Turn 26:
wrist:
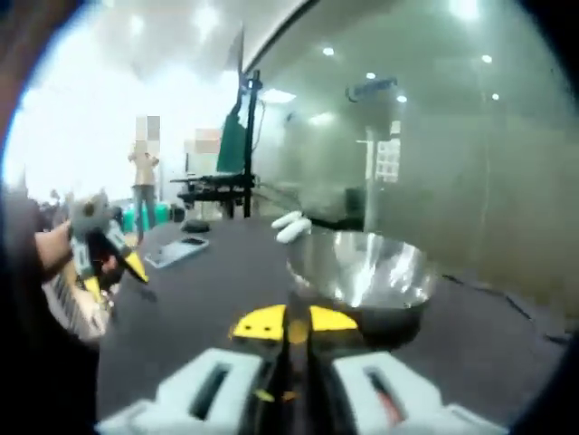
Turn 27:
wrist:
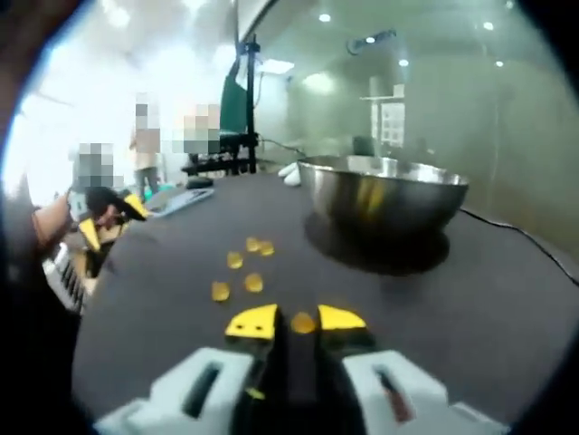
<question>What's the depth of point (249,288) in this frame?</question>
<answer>Roughly 5.7 inches.</answer>
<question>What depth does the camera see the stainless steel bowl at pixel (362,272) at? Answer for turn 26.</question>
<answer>Around 10.9 inches.</answer>
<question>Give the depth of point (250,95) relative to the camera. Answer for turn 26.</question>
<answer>30.3 inches, roughly.</answer>
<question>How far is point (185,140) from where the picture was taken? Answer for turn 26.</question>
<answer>I'd say 107.2 inches.</answer>
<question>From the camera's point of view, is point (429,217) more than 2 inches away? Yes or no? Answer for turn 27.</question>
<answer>yes</answer>
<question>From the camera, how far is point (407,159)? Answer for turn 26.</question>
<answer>That's 18.7 inches.</answer>
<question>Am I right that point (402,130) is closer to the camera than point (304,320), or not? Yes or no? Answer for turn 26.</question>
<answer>no</answer>
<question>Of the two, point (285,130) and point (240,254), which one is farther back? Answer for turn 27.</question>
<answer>Point (285,130) is the farther one.</answer>
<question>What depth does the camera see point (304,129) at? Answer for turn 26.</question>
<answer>About 36.5 inches from the camera.</answer>
